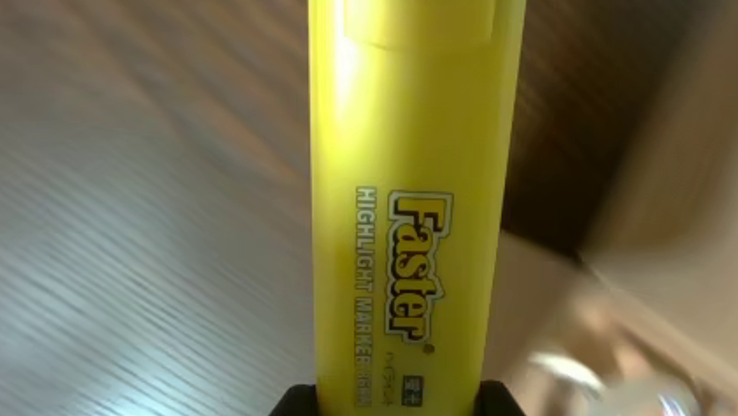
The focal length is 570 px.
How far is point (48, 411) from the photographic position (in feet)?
0.738

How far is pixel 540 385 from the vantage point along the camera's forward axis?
25.4 centimetres

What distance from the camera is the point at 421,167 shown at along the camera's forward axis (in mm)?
73

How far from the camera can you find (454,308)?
0.260 ft

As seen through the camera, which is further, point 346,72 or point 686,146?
point 686,146

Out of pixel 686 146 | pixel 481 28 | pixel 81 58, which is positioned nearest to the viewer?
pixel 481 28

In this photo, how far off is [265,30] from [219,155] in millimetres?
50

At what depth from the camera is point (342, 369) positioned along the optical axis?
0.084 metres

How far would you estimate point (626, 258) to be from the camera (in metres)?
0.250

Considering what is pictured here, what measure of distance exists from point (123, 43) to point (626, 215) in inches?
8.46

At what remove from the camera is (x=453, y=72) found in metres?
0.069

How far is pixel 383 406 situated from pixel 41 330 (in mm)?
186

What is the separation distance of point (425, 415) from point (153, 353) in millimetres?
172

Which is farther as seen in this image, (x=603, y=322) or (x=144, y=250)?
(x=603, y=322)

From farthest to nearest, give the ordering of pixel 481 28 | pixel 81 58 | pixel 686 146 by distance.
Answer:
pixel 686 146 > pixel 81 58 > pixel 481 28

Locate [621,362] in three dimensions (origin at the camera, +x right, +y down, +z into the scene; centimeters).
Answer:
(11.7, 7.1, 25.8)

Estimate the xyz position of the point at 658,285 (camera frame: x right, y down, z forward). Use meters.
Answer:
(0.132, 0.035, 0.254)

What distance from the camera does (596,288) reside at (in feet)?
0.820

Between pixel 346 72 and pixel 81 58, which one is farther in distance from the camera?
pixel 81 58

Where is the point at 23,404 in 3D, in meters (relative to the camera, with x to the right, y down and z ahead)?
(-0.134, 0.076, 0.223)

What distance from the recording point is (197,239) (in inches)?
8.78

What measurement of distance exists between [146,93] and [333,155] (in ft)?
0.531

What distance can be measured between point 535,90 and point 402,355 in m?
0.178
